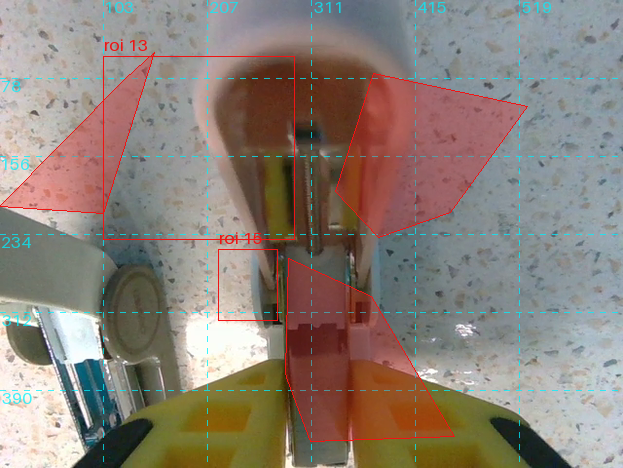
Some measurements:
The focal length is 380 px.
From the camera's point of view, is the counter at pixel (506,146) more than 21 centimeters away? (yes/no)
no
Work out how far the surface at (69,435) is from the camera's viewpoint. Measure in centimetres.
13 centimeters
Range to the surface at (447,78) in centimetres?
9 centimeters
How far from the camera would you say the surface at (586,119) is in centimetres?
9 centimeters
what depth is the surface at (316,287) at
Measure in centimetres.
9 centimeters
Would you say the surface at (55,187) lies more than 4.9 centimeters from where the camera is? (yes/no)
yes
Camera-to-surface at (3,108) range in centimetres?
10 centimeters
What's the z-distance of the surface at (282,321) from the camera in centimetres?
9 centimeters
